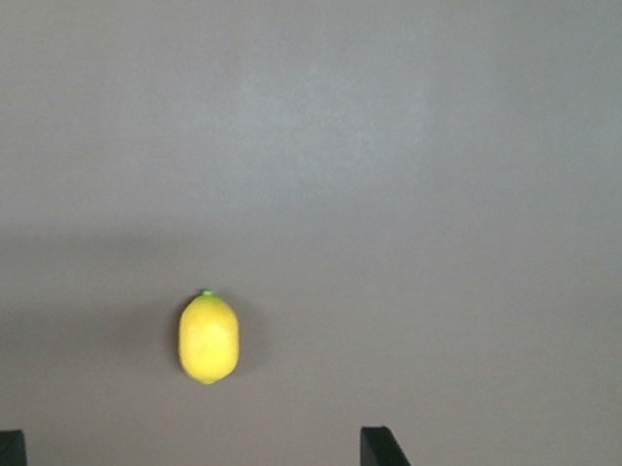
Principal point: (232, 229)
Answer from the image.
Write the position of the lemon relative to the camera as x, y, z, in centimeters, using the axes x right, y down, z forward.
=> (-2.4, 8.9, 55.1)
